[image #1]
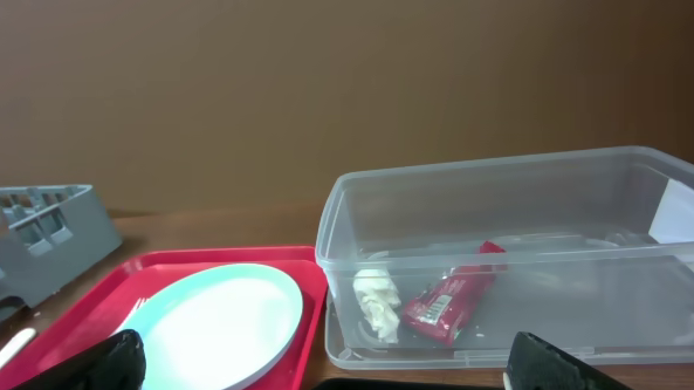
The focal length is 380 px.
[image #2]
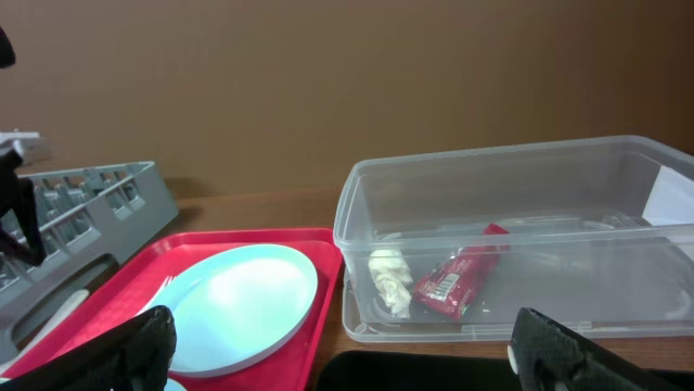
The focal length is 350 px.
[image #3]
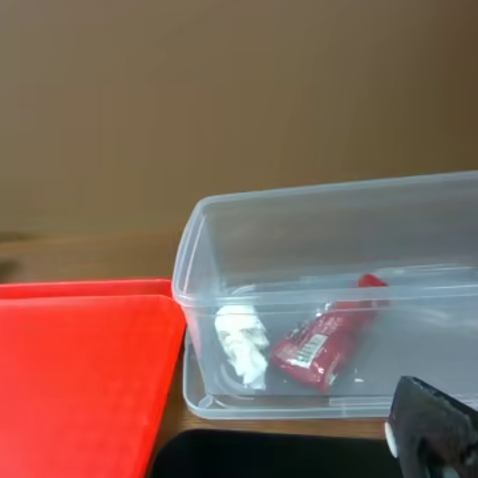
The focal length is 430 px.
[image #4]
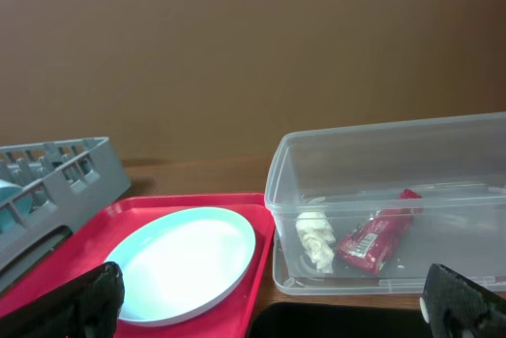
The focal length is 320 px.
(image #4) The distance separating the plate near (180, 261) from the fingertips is 32 cm.
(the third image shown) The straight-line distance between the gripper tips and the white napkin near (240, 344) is 21 cm.
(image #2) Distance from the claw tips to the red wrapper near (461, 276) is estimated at 20 cm.
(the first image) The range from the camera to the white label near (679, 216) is 32 cm.
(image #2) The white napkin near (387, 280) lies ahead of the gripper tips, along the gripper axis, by 17 cm.
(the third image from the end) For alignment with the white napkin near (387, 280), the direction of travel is right.
